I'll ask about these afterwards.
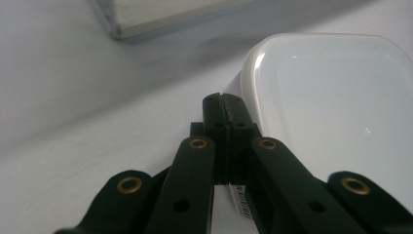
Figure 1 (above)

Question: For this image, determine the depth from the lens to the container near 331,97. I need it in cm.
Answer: about 19.2 cm

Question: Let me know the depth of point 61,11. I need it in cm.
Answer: about 14.3 cm

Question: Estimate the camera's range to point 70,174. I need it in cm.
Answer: about 11.8 cm

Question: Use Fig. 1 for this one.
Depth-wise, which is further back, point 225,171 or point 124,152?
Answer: point 124,152

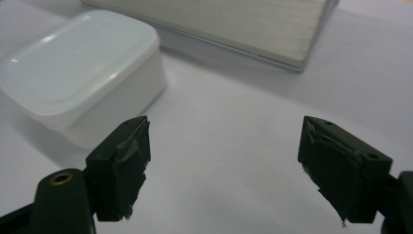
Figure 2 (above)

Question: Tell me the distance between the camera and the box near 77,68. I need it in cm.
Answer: about 17.6 cm

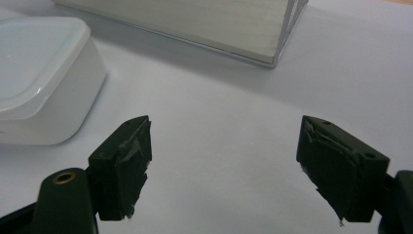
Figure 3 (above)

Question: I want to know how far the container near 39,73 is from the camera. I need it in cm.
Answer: about 17.3 cm

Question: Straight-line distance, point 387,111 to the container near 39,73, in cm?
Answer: about 31.7 cm

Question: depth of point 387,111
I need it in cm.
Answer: about 20.5 cm

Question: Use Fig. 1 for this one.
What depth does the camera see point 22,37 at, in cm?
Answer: about 13.1 cm

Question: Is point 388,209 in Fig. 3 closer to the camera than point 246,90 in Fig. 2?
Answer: yes

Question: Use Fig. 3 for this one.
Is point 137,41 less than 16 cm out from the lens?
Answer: no

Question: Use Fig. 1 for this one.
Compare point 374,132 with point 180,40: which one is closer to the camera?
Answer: point 180,40

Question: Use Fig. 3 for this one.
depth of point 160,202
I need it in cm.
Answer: about 17.0 cm

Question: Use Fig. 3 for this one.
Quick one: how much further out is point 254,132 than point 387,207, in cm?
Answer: about 13.6 cm

